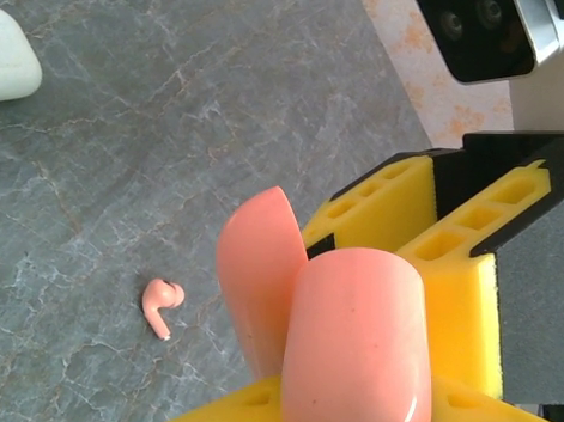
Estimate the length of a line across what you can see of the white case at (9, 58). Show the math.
Real size ~ 4.0 cm
Opposite edges: (9, 16), (9, 99)
Apparent size = 99 - 16 = 83 px
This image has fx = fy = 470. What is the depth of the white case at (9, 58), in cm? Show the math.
Depth = focal length * real size / apparent size = 470 * 4.0 / 83 = 22.7 cm
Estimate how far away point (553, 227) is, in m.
0.100
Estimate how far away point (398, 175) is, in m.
0.159
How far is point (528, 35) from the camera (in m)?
0.129
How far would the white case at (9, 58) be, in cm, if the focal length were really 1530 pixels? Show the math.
Depth = focal length * real size / apparent size = 1530 * 4.0 / 83 = 73.7 cm
